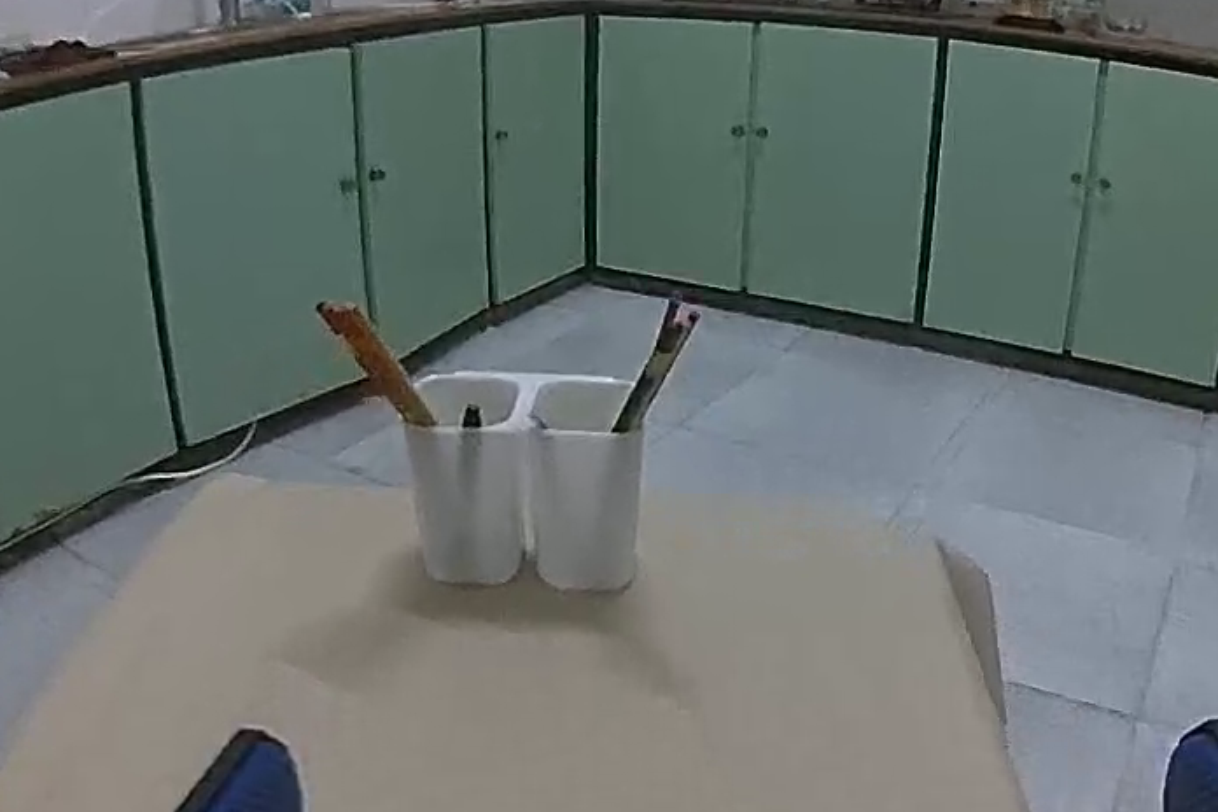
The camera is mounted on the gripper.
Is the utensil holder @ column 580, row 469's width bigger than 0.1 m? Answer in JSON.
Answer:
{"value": false}
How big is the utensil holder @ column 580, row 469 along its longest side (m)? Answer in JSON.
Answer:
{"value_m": 0.138}
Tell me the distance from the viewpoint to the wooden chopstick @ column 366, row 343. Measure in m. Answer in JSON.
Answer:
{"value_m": 0.580}
